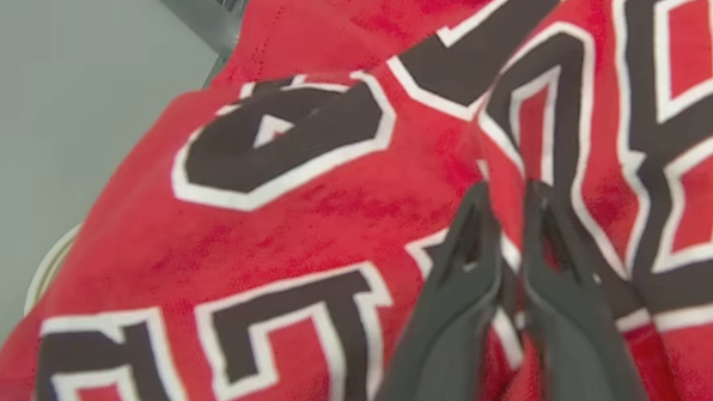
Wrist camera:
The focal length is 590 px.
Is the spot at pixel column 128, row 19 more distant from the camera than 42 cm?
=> yes
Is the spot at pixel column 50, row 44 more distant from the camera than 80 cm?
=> no
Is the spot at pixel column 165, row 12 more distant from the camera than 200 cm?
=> no
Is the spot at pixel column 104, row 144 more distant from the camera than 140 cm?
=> no
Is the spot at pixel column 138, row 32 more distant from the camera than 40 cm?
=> yes
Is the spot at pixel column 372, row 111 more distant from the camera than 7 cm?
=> yes
